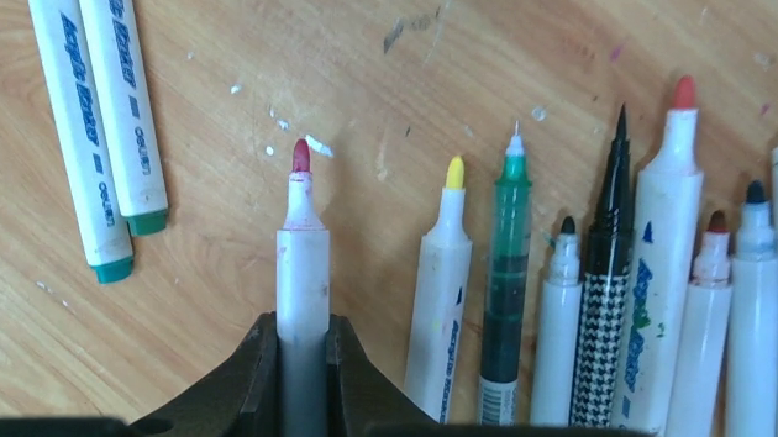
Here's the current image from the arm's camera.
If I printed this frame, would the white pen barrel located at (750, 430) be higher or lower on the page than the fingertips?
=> In the frame, the white pen barrel located at (750, 430) appears lower than the fingertips.
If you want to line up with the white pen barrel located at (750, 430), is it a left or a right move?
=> Looks like right.
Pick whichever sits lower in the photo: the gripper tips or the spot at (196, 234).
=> In the photo, the gripper tips appear lower than the spot at (196, 234).
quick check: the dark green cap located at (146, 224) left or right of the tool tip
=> The answer is left.
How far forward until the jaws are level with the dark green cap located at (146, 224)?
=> That'd be 0.8 in.
